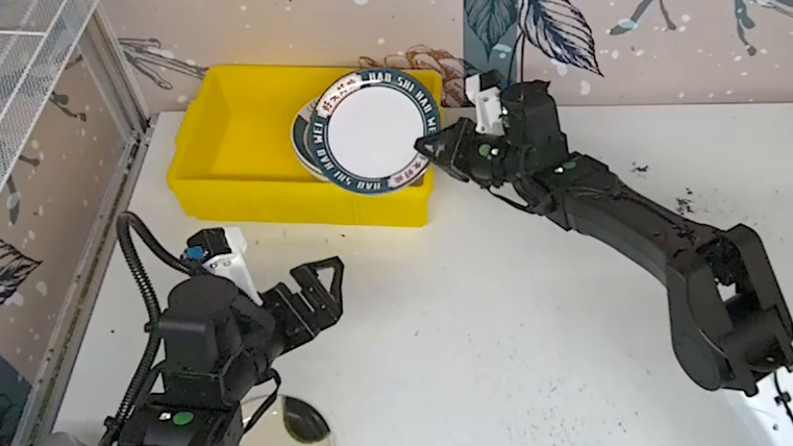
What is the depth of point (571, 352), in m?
0.976
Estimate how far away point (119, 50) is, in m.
1.191
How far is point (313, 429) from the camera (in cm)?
88.3
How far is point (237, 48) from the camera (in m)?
1.196
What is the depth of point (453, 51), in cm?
121.5
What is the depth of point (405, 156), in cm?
103.5
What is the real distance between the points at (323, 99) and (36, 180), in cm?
39.4
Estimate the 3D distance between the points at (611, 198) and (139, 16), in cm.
78.2
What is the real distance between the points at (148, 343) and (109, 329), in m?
0.428
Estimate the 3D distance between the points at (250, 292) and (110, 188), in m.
0.612
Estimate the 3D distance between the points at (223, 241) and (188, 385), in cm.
16.5
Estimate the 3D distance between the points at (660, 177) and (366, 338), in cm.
52.1
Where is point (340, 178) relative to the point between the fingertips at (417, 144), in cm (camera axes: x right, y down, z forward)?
-10.4, 4.7, -0.9
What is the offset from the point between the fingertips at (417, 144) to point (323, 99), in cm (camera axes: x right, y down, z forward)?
-13.1, -6.3, 2.1
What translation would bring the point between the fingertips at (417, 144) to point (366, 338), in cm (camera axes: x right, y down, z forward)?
-6.3, 25.2, -5.6
